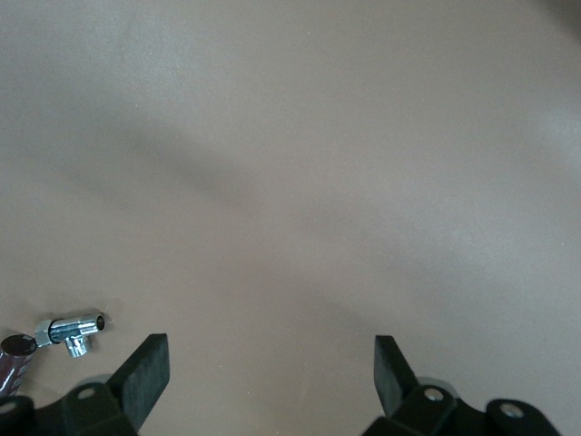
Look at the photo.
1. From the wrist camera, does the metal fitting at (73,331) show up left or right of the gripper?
Left.
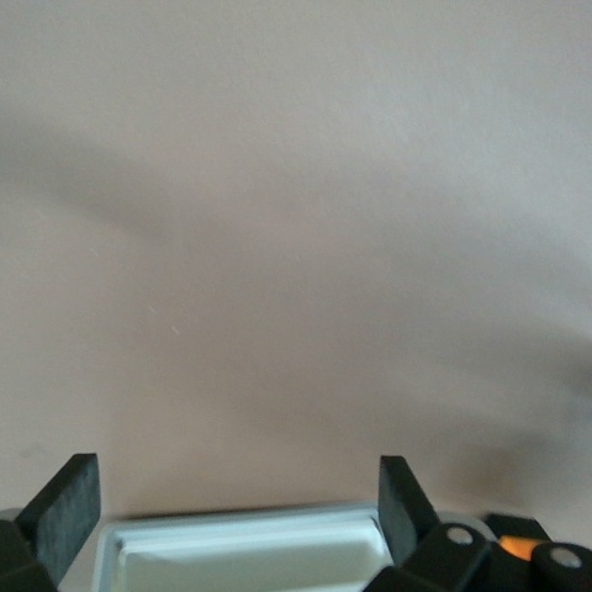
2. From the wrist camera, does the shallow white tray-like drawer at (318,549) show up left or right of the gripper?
Right.
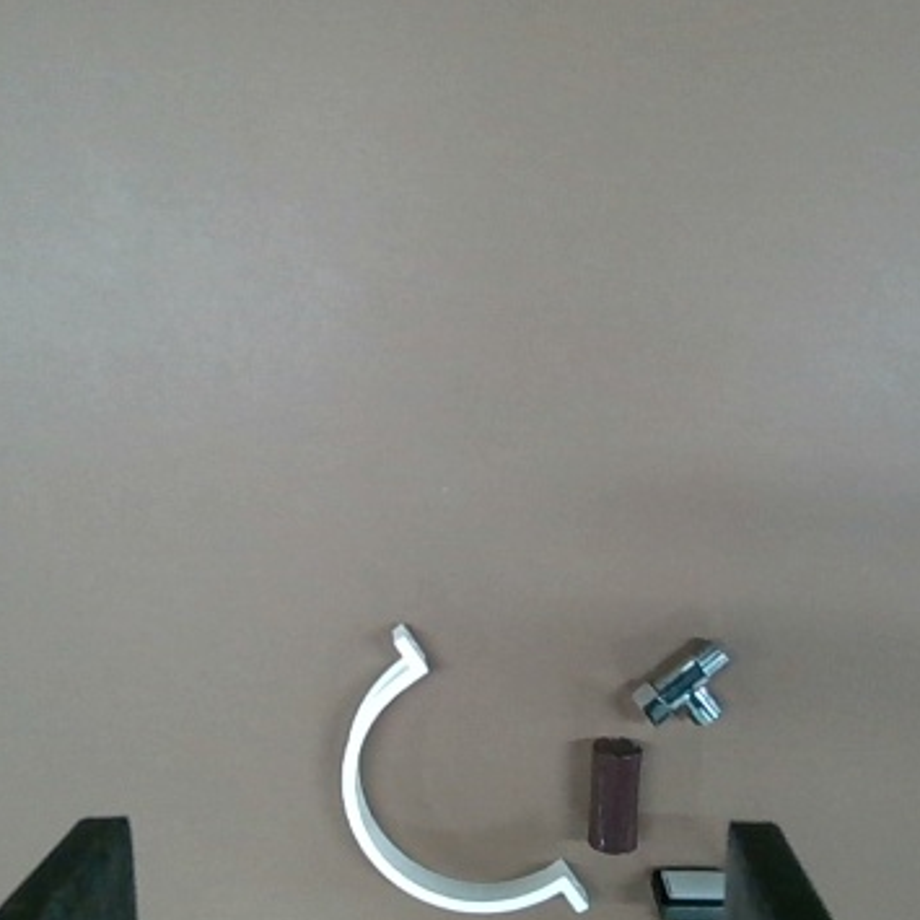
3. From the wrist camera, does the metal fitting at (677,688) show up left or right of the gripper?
Right.
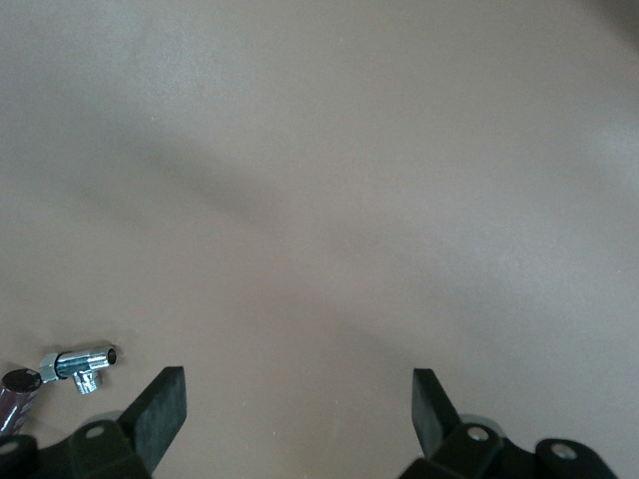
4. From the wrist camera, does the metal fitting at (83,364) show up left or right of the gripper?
Left.
